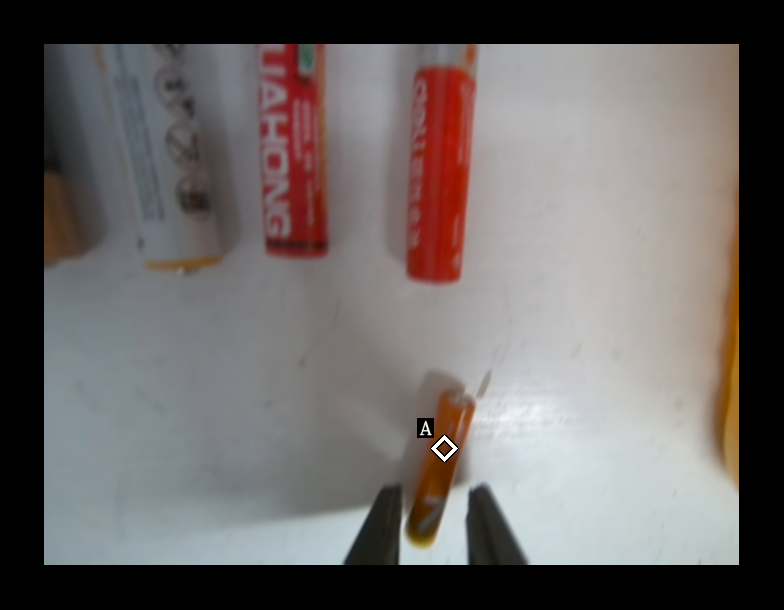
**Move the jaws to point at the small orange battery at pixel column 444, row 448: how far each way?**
right 0.2cm, up 1.7cm

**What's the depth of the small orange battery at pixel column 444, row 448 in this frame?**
about 9.0cm

